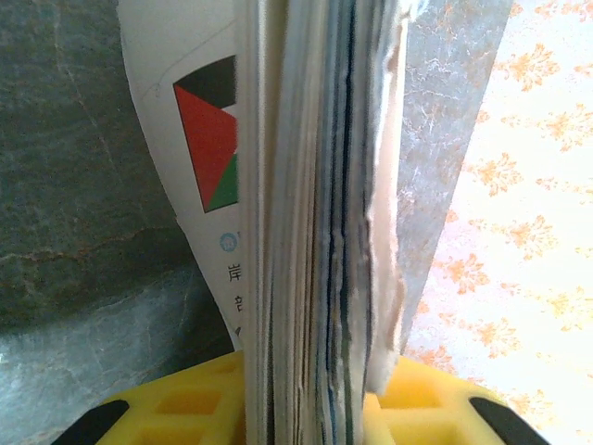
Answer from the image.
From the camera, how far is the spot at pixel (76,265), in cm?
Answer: 9.5 cm
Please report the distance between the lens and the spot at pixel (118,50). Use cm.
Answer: 8.8 cm
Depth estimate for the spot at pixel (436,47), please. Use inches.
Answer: 10.1 in
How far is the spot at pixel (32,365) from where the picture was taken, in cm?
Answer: 9.3 cm
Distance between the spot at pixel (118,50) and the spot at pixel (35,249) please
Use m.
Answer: 0.052 m
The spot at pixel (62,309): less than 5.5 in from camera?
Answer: yes
